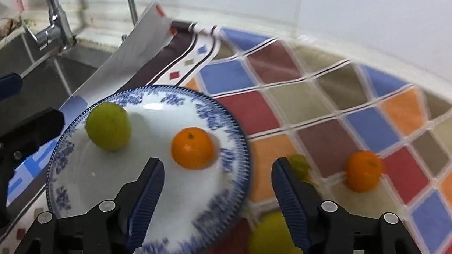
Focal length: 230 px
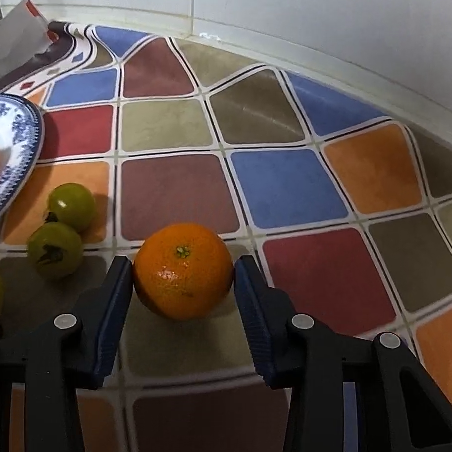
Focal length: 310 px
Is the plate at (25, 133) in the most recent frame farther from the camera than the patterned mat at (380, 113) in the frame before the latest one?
No.

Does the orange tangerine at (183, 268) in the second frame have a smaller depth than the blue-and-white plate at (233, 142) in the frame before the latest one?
Yes.

